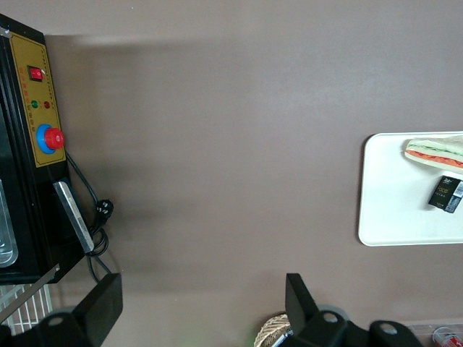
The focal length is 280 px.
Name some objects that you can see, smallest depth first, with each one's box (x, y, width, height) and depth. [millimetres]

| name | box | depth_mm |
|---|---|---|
| sandwich | [404, 135, 59, 39] | 527 |
| small black box | [428, 176, 35, 37] | 572 |
| white tray | [359, 132, 104, 115] | 619 |
| wicker basket | [254, 314, 38, 33] | 647 |
| white wire rack | [0, 285, 52, 50] | 652 |

